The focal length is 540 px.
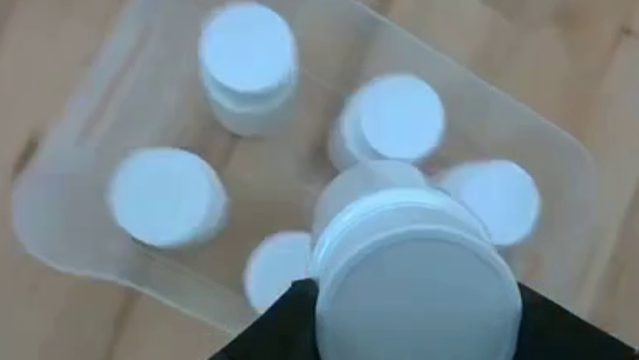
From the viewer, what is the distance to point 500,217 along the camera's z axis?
219 millimetres

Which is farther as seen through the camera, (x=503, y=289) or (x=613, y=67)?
(x=613, y=67)

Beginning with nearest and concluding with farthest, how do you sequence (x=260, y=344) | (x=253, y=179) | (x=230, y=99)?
(x=260, y=344) < (x=230, y=99) < (x=253, y=179)

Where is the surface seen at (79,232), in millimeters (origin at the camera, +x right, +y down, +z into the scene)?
(-115, 26, 268)

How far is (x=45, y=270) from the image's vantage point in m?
0.264

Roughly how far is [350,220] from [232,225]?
7.06 inches

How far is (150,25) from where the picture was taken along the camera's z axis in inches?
11.06

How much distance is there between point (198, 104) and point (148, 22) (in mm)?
47

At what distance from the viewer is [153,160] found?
0.655 feet

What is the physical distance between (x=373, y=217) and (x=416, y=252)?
0.045 feet

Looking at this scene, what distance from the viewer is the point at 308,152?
28.6cm

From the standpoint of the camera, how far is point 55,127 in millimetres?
270

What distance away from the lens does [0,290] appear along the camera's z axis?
0.261 meters

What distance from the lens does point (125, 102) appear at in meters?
0.276

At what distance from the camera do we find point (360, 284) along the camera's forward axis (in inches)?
3.52

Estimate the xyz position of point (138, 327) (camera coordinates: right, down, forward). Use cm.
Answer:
(-8.8, 7.3, 26.7)

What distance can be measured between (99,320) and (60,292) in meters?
0.022

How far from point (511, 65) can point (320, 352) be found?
26.6cm

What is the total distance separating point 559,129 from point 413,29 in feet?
0.347

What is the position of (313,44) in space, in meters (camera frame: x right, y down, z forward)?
(-0.002, -0.072, 0.293)

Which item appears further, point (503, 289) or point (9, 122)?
point (9, 122)

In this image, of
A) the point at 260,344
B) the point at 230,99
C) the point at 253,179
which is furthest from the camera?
the point at 253,179

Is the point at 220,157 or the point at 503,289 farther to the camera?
the point at 220,157
